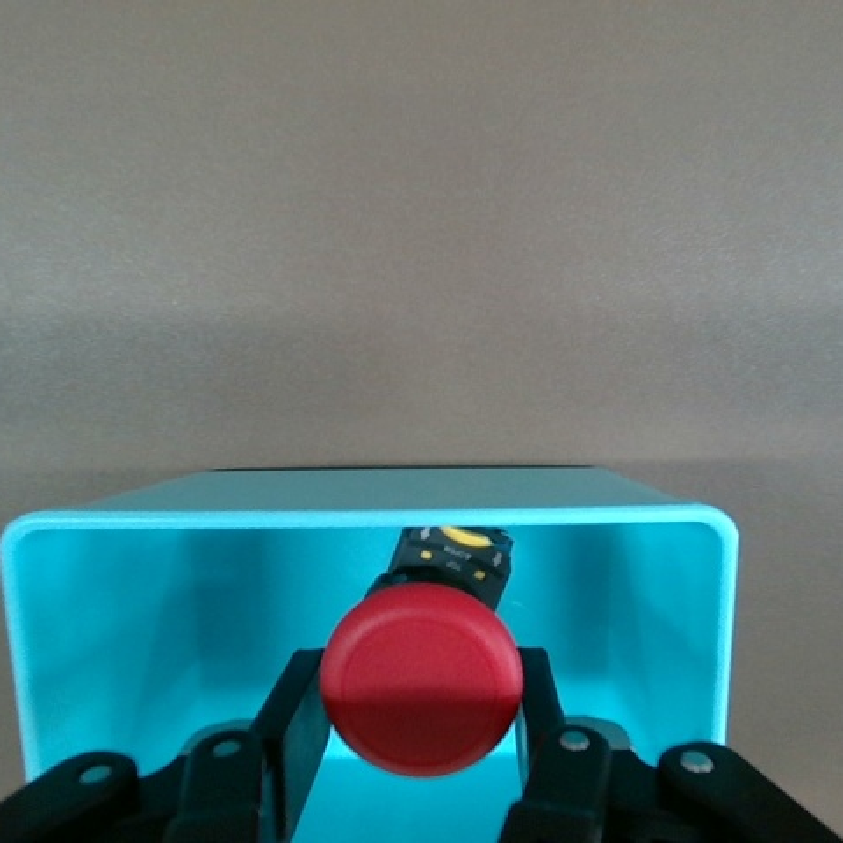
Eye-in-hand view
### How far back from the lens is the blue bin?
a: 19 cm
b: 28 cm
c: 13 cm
a

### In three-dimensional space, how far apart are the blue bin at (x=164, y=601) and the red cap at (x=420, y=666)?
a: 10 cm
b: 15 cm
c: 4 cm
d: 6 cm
a

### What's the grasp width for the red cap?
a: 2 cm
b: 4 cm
b

